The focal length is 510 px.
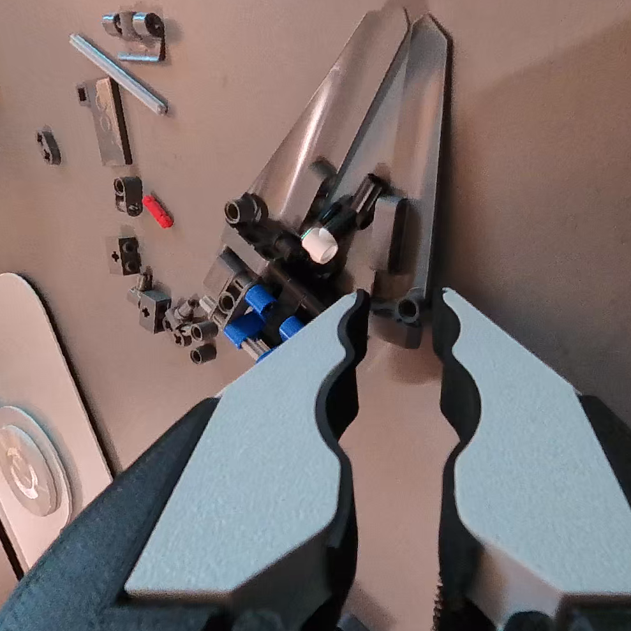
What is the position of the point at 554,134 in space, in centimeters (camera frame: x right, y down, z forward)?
(6.1, -4.5, 12.3)

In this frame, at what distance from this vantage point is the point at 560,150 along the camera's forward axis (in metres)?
0.123

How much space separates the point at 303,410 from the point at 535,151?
90 millimetres

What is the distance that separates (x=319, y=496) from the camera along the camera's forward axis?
0.244 ft

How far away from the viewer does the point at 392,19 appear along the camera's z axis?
0.469 feet

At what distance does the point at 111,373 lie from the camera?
284 mm

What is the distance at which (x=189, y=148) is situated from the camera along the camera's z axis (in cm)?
20.8

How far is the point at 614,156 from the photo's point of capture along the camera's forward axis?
11.5 cm

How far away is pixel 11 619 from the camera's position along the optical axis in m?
0.065

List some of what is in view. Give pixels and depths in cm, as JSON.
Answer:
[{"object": "light grey rod", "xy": [118, 74], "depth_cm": 21.6}, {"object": "long grey pointed panel", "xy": [429, 134], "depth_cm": 13.9}, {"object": "lego model", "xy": [291, 240], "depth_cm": 16.5}]

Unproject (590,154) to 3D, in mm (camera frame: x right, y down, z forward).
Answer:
(68, -39, 119)

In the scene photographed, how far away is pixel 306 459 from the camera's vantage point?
0.266 ft
